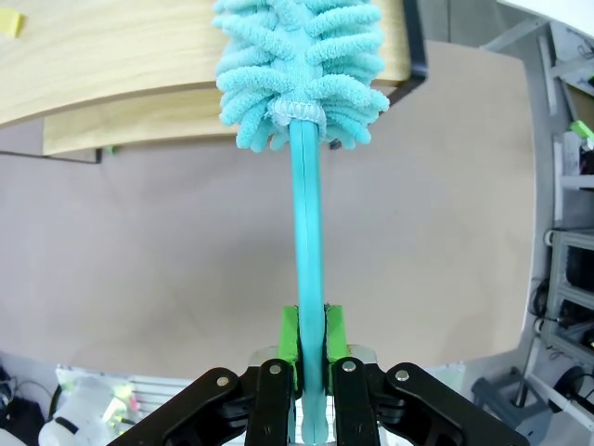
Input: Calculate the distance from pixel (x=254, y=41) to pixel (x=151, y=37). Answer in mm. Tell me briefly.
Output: It's about 99 millimetres.
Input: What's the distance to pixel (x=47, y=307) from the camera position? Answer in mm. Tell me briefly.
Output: Pixel (x=47, y=307) sits about 522 millimetres away.
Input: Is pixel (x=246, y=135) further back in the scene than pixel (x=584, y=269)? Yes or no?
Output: No
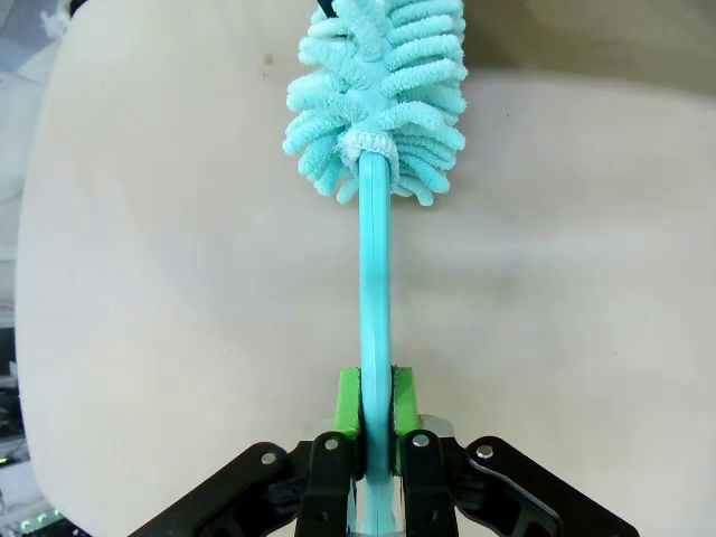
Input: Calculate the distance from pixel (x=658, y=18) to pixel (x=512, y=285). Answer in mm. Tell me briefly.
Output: It's about 214 millimetres.
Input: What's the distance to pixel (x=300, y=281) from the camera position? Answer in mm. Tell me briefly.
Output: Pixel (x=300, y=281) sits about 232 millimetres away.
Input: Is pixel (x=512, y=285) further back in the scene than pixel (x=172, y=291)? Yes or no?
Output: No
